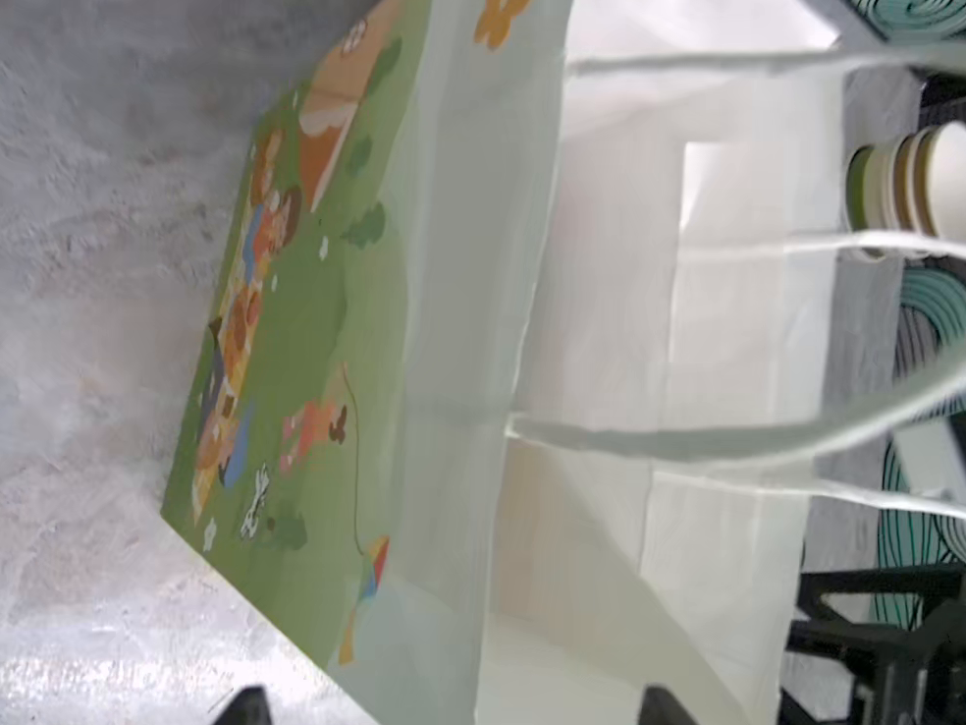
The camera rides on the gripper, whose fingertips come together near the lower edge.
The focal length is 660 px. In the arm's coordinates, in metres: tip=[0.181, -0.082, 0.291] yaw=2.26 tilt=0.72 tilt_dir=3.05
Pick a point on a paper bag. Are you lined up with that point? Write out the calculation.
Paper bag: pixel (342, 504)
Spot straight below the gripper: (148, 459)
Offset right in the picture ≈ 0.022 m
Offset up in the picture ≈ 0.011 m, after correcting for the viewing angle (in raw pixels, the point is below the landing spot)
Picture right, in the arm's axes = (cos(yaw), sin(yaw)) = (cos(2.26), sin(2.26)) = (-0.636, 0.772)
Picture up, in the arm's axes = (-sin(yaw), cos(yaw)) = (-0.772, -0.636)
Move = offset right × picture right + offset up × picture up = 0.022 × (-0.636, 0.772) + 0.011 × (-0.772, -0.636) = (-0.022, 0.010) m
Goal = tip + move = (0.181, -0.082) + (-0.022, 0.010) = (0.159, -0.072) m
Length of the move = √((-0.022)² + 0.010²) = 0.024 m
Lined up (within 0.02 m)? 0.024 ≥ 0.02, so no
